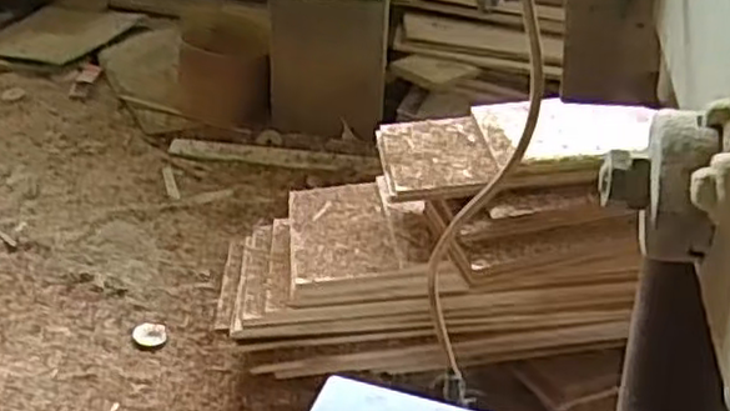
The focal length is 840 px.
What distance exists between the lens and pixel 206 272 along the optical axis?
1.489 m

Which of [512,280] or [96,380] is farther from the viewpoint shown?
[96,380]

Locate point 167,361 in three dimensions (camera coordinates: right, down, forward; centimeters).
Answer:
(-30.0, 23.7, 127.5)

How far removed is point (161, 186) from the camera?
5.568 feet

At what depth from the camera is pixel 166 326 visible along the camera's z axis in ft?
4.435

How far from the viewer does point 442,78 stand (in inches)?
70.59

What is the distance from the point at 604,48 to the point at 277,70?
4.274ft

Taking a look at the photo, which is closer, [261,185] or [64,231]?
[64,231]

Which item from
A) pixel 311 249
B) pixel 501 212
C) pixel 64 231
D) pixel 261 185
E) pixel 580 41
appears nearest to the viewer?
pixel 580 41

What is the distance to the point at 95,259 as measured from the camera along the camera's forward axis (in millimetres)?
1481

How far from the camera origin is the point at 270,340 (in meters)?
1.176

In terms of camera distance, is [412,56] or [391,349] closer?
[391,349]

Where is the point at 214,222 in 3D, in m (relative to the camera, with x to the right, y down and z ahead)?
(-0.290, 0.034, 1.612)

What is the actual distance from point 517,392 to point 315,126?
0.820 metres

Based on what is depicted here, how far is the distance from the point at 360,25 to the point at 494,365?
2.568ft

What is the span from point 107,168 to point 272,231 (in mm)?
609

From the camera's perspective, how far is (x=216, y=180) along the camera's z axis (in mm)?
1729

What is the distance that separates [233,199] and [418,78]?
0.468 meters

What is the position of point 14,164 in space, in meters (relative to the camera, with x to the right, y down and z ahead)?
(-0.748, -0.088, 1.778)

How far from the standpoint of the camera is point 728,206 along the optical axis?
0.247 metres

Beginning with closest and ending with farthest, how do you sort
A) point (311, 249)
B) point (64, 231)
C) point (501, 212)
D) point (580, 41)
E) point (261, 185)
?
1. point (580, 41)
2. point (501, 212)
3. point (311, 249)
4. point (64, 231)
5. point (261, 185)

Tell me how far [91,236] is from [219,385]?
45.6 cm

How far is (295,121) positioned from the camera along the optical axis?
6.039ft
